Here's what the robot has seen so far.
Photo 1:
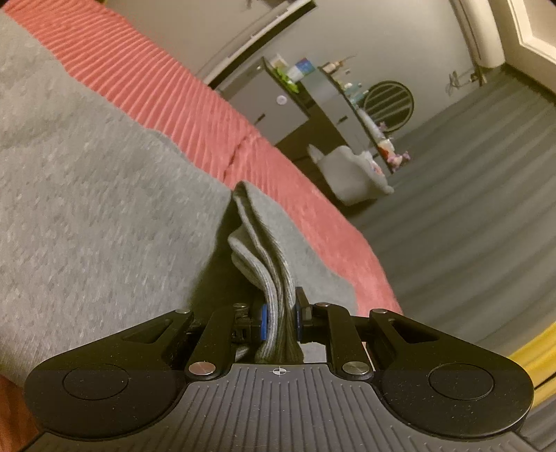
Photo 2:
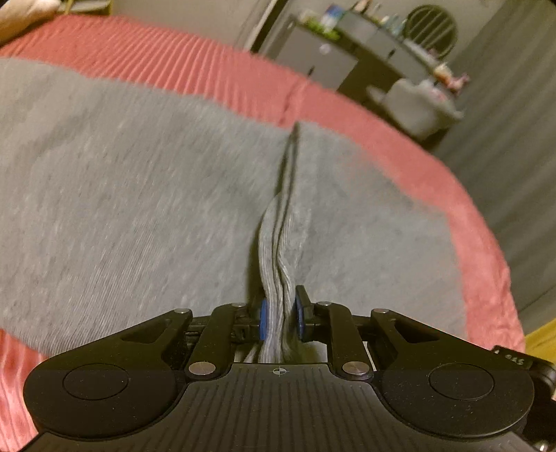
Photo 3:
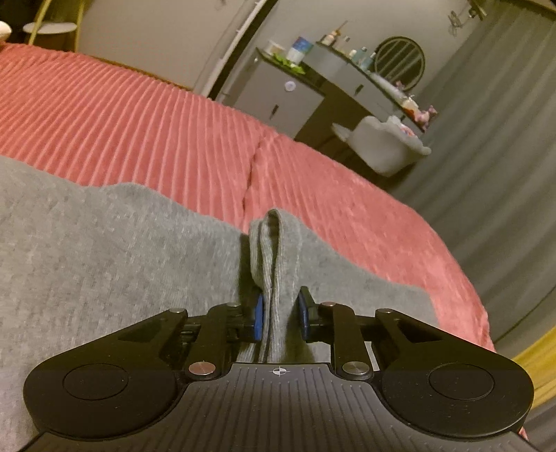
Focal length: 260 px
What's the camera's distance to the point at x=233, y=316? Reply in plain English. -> The scene depth at the point at x=233, y=316 is 0.10 m.
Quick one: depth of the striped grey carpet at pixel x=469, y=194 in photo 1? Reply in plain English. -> The image puts the striped grey carpet at pixel x=469, y=194 in photo 1 at a depth of 1.27 m.
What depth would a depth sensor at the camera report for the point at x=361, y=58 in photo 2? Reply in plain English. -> As far as I can tell, the point at x=361, y=58 in photo 2 is 1.17 m from the camera.
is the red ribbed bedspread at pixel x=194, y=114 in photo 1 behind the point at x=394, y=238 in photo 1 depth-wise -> no
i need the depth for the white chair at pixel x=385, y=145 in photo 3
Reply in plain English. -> The depth of the white chair at pixel x=385, y=145 in photo 3 is 1.24 m.
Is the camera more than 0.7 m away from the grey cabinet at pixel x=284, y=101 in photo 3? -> yes
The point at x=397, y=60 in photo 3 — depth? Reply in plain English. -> The distance from the camera to the point at x=397, y=60 in photo 3 is 1.37 m.
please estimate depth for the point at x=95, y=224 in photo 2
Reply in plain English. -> The camera is separated from the point at x=95, y=224 in photo 2 by 0.13 m.
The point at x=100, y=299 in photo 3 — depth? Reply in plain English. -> The camera sees the point at x=100, y=299 in photo 3 at a depth of 0.11 m.
